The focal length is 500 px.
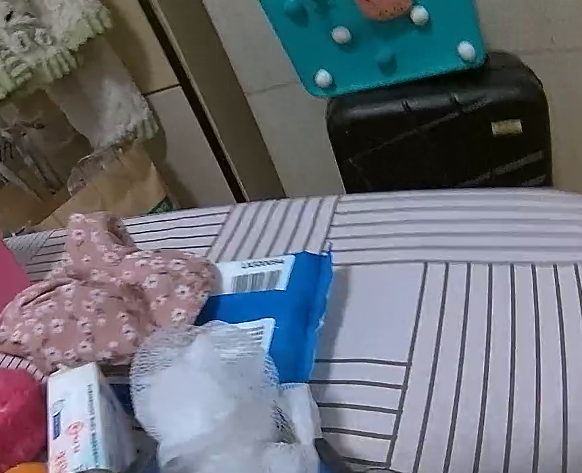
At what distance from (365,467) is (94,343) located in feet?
0.361

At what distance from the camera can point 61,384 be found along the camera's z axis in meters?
0.167

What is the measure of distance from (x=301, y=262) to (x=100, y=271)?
8.6cm

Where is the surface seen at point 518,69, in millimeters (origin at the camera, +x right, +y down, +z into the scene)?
(354, -275, 703)

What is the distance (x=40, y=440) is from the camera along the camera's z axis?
0.189 meters

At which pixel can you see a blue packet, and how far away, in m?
[276,304], 0.198 m

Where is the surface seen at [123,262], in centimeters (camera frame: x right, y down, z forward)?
(-7.2, 1.0, 20.9)

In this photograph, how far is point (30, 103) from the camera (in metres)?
1.209

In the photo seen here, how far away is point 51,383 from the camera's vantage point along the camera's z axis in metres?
0.169

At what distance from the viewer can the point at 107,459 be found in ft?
0.431

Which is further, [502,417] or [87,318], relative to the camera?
[87,318]

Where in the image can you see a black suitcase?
(438, 128)

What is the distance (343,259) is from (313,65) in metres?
0.593

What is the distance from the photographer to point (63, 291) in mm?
194

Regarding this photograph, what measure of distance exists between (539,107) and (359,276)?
59.2 cm

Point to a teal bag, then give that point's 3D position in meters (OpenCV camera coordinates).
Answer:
(370, 20), at (0.123, -0.325, 0.698)

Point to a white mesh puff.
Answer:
(235, 446)

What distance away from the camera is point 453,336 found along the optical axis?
0.186m

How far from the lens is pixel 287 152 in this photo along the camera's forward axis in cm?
107.9

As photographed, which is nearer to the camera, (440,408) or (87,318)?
(440,408)

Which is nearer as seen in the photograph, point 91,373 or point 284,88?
point 91,373
